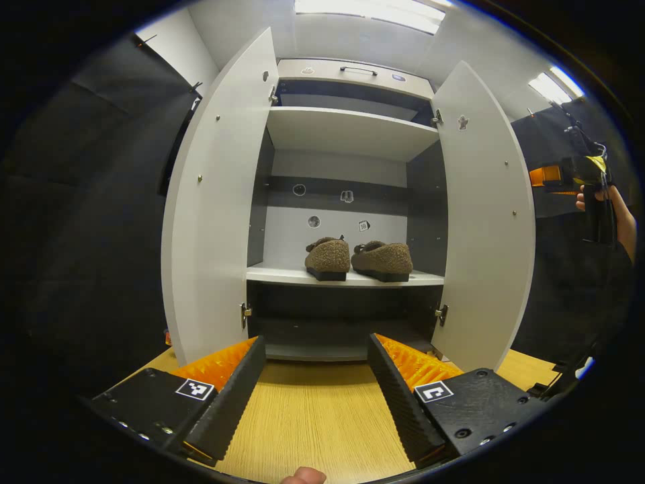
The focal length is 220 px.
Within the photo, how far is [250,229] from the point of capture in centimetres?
52.1

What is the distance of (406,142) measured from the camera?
53.1cm

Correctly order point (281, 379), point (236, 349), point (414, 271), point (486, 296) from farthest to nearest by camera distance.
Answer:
point (414, 271)
point (281, 379)
point (486, 296)
point (236, 349)

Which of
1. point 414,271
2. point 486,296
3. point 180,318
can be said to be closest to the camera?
point 180,318

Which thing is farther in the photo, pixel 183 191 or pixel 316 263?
pixel 316 263

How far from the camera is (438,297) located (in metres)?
0.462

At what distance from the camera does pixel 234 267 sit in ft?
1.143

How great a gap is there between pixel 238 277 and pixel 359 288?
1.348 feet

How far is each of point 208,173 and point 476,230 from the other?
45.4cm

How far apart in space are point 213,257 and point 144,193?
0.780 metres

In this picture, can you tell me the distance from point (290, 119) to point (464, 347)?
727mm

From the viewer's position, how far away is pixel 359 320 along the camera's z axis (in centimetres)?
64.4

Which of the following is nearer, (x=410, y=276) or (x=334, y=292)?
(x=410, y=276)

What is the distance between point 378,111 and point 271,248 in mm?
637

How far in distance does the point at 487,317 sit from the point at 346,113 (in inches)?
22.73

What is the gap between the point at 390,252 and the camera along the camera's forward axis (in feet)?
1.271

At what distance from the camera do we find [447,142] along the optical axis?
41.3 centimetres

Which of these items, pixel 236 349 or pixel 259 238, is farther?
pixel 259 238

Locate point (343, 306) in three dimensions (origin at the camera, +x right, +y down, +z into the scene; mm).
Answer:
(69, 239, 668)

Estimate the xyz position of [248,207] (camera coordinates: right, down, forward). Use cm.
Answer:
(-14.8, -7.9, 40.9)

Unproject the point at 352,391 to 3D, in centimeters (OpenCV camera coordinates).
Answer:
(6.9, 40.0, 38.8)

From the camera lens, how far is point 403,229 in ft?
2.378

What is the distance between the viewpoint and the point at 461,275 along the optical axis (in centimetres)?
38.0
